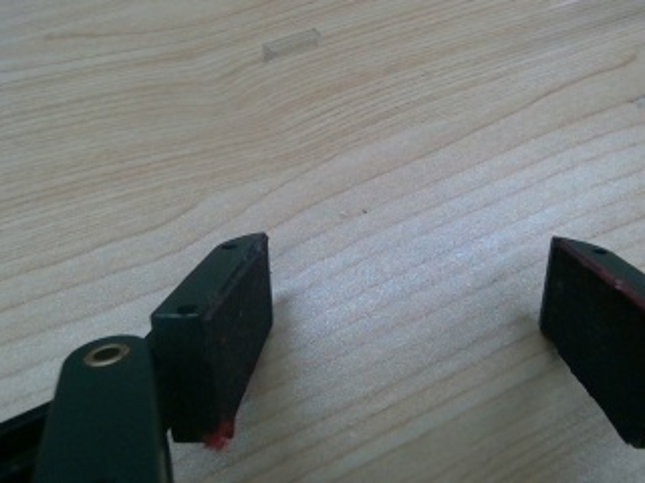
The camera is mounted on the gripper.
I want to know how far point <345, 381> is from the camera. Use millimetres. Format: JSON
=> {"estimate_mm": 100}
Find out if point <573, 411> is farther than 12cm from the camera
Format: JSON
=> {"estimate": false}
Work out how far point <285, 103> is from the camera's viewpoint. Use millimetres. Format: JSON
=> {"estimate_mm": 145}
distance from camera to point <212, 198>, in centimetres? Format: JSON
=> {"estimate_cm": 12.8}
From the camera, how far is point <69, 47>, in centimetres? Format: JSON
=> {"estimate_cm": 16.6}
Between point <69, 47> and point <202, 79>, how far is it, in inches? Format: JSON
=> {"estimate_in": 2.1}
